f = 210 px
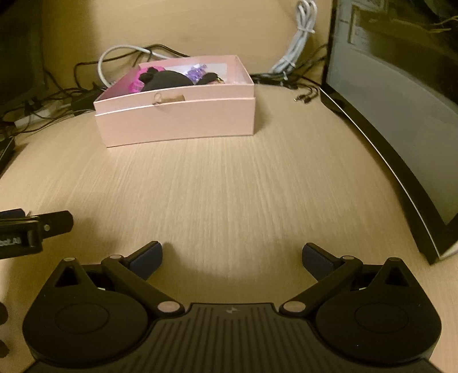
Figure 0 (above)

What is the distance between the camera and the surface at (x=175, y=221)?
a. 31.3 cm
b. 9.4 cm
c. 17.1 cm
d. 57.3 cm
c
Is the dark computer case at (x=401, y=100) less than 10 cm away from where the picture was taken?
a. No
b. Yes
a
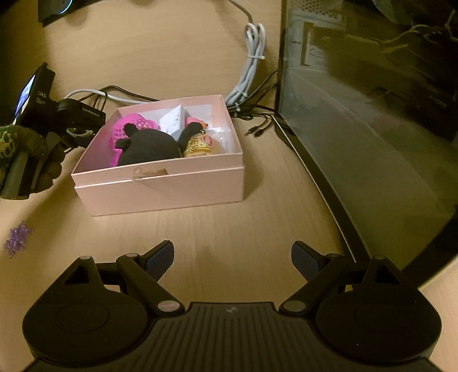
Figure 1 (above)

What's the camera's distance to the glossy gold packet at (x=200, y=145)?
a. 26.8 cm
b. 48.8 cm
a
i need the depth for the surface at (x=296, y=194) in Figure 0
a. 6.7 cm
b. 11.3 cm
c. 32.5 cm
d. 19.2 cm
d
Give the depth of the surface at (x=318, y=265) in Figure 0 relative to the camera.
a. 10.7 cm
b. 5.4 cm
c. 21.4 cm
a
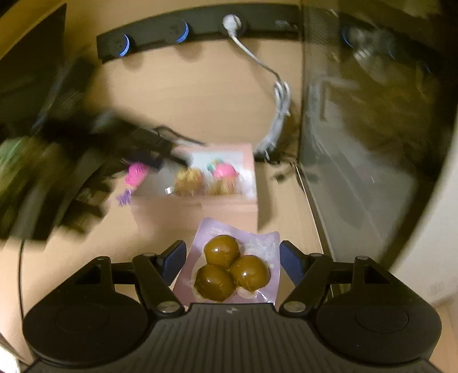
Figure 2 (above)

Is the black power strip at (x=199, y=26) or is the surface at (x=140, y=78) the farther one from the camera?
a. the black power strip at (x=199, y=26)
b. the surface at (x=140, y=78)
b
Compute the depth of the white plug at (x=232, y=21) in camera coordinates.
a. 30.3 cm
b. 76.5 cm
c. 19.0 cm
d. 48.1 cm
a
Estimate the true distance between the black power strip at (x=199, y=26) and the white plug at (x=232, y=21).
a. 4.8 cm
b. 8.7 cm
b
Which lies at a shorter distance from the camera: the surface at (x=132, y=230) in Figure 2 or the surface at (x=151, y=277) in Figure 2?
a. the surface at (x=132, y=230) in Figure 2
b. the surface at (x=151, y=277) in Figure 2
b
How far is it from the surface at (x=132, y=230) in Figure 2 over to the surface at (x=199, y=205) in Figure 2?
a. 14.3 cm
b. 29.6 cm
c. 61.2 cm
a
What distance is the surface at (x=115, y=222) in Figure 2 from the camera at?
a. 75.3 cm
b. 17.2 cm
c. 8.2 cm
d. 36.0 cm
d
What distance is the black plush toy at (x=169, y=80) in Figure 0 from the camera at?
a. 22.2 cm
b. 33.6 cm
a
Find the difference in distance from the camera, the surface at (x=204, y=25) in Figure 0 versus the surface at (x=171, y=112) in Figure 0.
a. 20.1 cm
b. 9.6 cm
b
